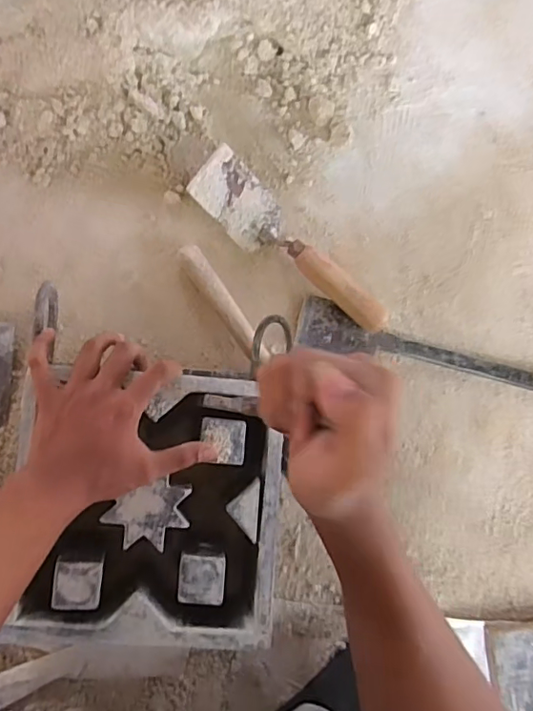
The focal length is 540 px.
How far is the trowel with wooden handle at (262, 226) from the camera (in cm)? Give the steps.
Edge pixels: (208, 156), (377, 332)
Physical size ≈ 27.8 cm
Apparent size = √((377 − 208)² + (332 − 156)²) = 244 px
Distance = focal length × physical size ÷ apparent size = 540 × 27.8 ÷ 244 = 61.5 cm
